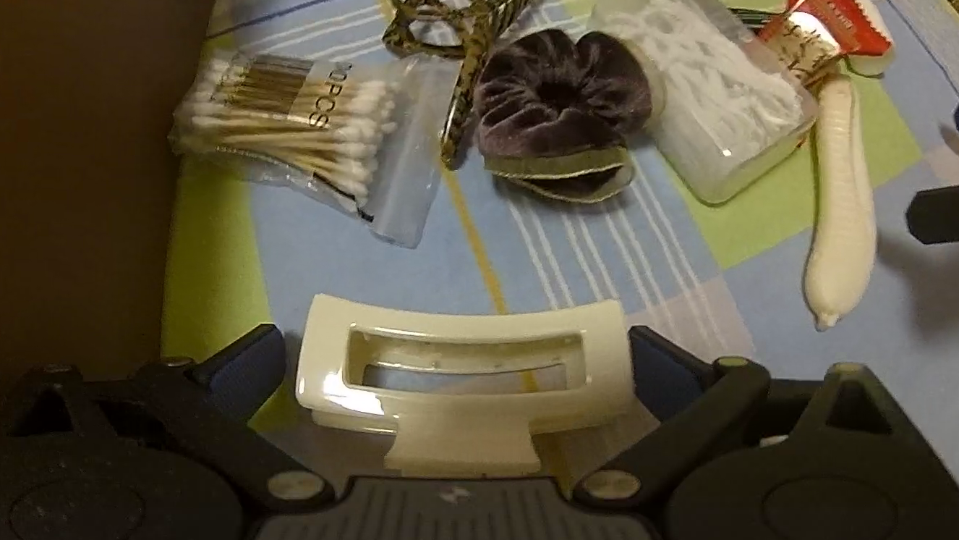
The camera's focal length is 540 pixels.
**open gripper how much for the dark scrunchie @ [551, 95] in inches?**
2.2

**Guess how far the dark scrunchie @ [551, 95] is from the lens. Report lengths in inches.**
6.6

